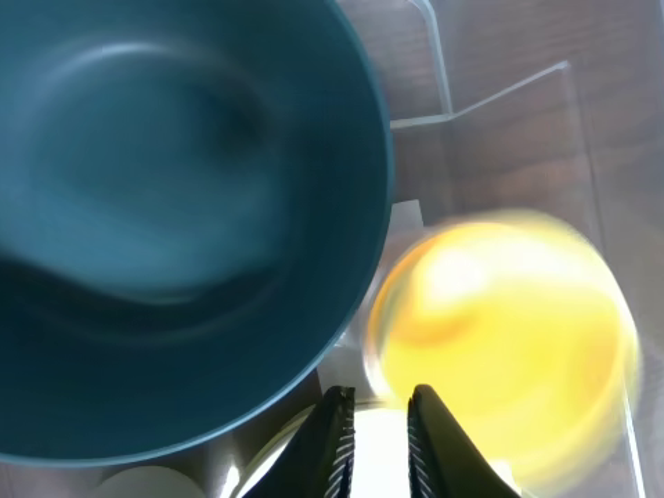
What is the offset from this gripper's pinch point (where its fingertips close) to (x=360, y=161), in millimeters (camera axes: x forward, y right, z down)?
(58, 2, -64)

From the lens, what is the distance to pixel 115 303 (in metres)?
0.184

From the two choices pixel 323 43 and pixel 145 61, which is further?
pixel 145 61

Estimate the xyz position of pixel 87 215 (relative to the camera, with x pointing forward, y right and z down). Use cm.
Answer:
(18.7, -9.7, -1.3)

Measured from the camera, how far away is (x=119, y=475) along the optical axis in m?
0.223

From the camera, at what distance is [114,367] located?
16.4cm

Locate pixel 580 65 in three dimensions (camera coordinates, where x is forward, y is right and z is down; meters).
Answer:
(0.252, 0.147, -0.109)

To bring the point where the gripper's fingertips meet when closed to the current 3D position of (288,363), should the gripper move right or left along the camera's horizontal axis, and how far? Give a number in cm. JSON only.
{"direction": "left", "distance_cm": 2.1}

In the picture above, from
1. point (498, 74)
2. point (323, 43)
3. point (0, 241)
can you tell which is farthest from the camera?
point (498, 74)

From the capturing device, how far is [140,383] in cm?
15.8

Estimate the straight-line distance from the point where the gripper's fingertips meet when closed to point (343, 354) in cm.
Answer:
13.4

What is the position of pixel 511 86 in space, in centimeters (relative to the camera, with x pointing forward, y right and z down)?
(24.7, 10.2, -9.3)

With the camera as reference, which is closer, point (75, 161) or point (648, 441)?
point (75, 161)

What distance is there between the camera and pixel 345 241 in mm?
160

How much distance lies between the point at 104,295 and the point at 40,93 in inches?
3.09

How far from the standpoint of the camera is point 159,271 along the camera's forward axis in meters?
0.193

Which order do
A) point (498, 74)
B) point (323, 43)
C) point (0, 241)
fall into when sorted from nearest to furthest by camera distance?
point (323, 43)
point (0, 241)
point (498, 74)

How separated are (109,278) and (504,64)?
228 millimetres

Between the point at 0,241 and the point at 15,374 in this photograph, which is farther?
the point at 0,241

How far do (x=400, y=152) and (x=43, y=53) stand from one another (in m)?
0.158

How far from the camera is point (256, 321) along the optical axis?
0.177m

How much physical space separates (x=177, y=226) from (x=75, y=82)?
0.065 m

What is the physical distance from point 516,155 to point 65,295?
0.749ft

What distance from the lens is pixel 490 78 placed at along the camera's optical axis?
0.806 ft

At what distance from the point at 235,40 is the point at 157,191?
69 millimetres

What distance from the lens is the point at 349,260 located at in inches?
6.07

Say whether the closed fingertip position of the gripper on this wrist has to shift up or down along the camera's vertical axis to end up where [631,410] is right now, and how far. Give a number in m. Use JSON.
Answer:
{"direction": "down", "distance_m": 0.064}
